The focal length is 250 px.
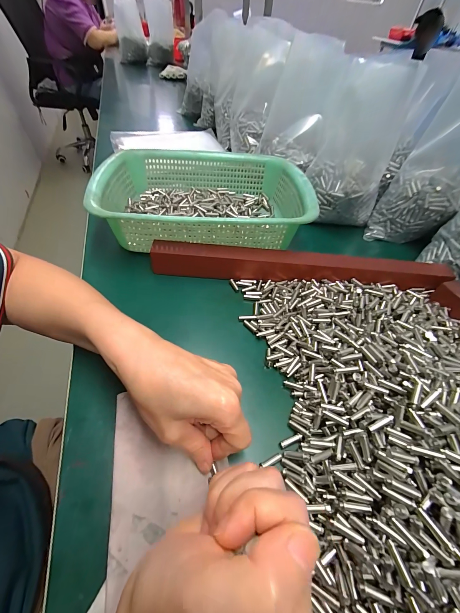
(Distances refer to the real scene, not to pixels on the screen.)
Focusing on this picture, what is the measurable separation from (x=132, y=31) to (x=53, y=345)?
150.6cm

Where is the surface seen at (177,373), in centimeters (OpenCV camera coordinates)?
(-3.6, 4.6, 17.4)

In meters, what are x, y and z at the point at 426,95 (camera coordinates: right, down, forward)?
(0.307, -0.331, 0.396)

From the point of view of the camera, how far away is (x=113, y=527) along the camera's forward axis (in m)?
0.172

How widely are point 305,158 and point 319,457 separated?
1.619ft

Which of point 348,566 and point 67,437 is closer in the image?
point 348,566

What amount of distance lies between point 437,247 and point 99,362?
46.9 centimetres

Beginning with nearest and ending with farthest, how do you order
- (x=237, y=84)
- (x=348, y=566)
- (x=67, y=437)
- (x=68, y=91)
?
(x=348, y=566), (x=67, y=437), (x=237, y=84), (x=68, y=91)

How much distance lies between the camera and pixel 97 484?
190 mm

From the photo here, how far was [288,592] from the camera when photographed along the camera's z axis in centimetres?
8.4

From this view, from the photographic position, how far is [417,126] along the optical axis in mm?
407

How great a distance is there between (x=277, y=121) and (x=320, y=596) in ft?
2.187

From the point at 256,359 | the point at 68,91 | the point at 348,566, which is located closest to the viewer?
the point at 348,566

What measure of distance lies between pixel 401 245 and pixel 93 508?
1.760ft

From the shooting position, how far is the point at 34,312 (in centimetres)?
22.8

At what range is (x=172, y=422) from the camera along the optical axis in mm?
172

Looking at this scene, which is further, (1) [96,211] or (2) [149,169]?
(2) [149,169]

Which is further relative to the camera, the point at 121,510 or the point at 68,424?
the point at 68,424

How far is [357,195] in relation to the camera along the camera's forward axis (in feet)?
1.293

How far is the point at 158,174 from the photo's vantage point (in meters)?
0.455

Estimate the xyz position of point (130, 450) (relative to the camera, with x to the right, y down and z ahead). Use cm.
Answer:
(-8.0, 11.6, 20.4)

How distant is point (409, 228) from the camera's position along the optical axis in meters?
0.412

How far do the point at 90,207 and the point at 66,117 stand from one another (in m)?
2.479
